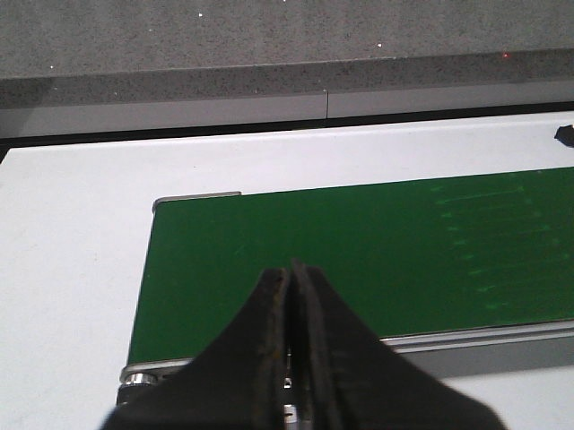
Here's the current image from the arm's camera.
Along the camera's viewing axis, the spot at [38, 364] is 36 centimeters out.
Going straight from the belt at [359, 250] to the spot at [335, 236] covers 2 centimeters.
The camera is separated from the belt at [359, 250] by 35 centimeters.
